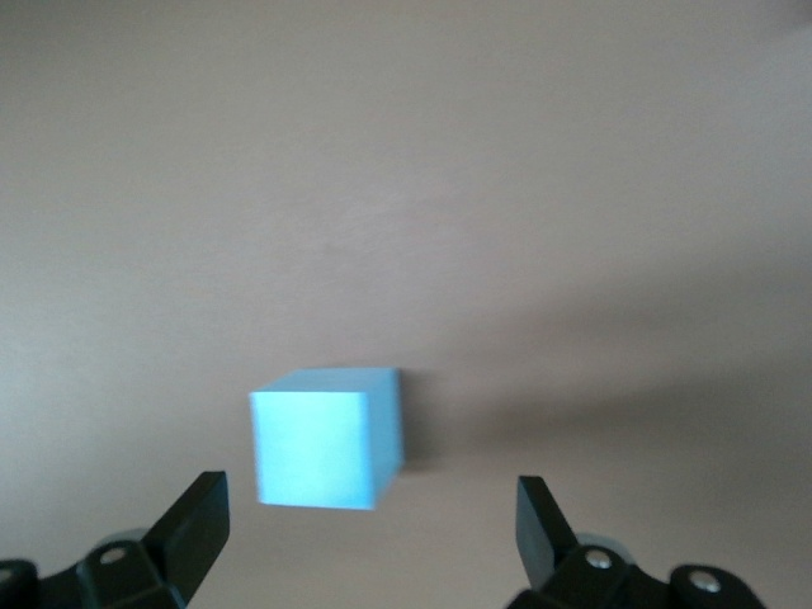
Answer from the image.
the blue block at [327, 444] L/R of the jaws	left
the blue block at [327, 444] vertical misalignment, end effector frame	down: 20 millimetres
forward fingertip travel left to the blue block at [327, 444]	83 millimetres
